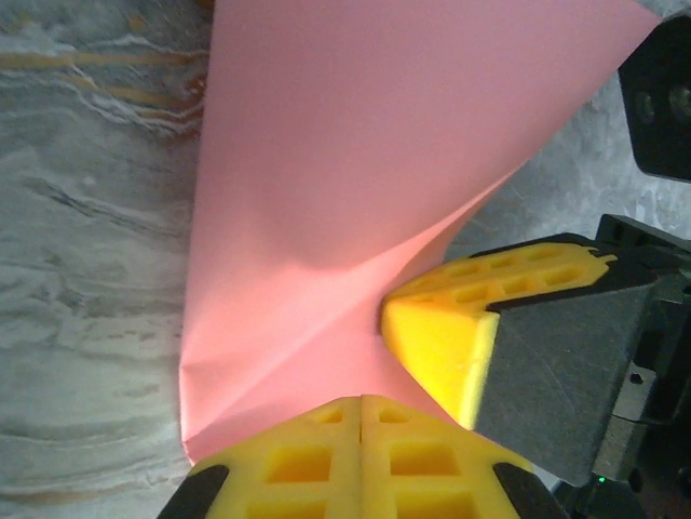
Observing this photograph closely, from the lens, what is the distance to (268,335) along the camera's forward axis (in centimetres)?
10.7

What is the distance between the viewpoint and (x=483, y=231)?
168mm

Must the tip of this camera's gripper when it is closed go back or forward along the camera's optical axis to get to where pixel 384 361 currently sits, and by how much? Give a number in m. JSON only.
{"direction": "forward", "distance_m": 0.050}

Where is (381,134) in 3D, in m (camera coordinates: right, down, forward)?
(0.008, -0.033, 0.110)

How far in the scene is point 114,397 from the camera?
0.085m

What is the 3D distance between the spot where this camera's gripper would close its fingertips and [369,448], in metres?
0.026

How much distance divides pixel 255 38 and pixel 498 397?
0.333ft

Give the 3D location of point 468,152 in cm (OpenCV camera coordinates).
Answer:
(3.8, -3.4, 13.5)

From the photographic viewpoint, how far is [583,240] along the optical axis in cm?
13.5

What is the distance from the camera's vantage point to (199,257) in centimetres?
9.0

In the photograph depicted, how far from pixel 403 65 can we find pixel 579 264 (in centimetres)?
7.1

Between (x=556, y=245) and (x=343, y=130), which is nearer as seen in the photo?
(x=343, y=130)

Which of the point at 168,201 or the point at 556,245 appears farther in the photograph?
the point at 556,245

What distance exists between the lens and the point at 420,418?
0.078 meters

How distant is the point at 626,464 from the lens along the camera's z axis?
0.115m

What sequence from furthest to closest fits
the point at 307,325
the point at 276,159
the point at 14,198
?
the point at 307,325 → the point at 276,159 → the point at 14,198

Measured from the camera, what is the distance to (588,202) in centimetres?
24.1

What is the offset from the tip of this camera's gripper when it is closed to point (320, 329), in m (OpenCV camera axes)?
(-0.010, -0.016, 0.026)

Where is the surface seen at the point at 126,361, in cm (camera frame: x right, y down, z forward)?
(-4.5, 2.1, 8.5)

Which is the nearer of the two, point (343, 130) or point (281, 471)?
point (281, 471)

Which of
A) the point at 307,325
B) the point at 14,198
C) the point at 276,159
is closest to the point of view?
the point at 14,198

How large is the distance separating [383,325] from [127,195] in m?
0.082

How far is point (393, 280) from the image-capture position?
13.5cm

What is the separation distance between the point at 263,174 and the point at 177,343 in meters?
0.041

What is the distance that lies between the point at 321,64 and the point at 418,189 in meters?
0.048

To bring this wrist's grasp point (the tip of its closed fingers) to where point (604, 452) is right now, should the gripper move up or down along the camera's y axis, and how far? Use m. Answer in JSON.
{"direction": "down", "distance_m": 0.017}
